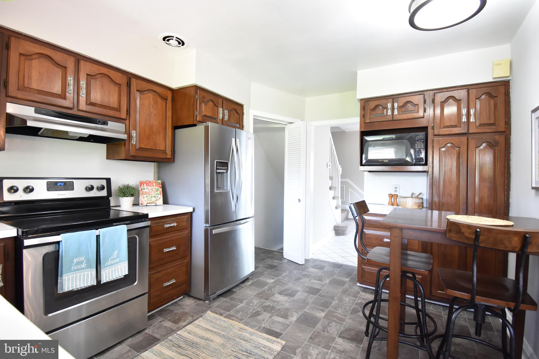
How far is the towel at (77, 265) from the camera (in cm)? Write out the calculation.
Opposite edges: (76, 231), (76, 290)
Actual size: about 37.1 cm
Size in the image = 290 - 231 = 59 px
Focal length: about 240 px
Depth = focal length * actual size / size in the image = 240 * 37.1 / 59 = 150.9 cm
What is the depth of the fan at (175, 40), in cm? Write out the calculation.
Opposite edges: (160, 37), (186, 45)
Actual size: about 24.6 cm
Size in the image = sqrt((186 - 160)^2 + (45 - 37)^2) = 27 px
Depth = focal length * actual size / size in the image = 240 * 24.6 / 27 = 218.7 cm
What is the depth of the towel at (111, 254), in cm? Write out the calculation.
Opposite edges: (112, 226), (113, 280)
Actual size: about 37.9 cm
Size in the image = sqrt((113 - 112)^2 + (280 - 226)^2) = 54 px
Depth = focal length * actual size / size in the image = 240 * 37.9 / 54 = 168.4 cm
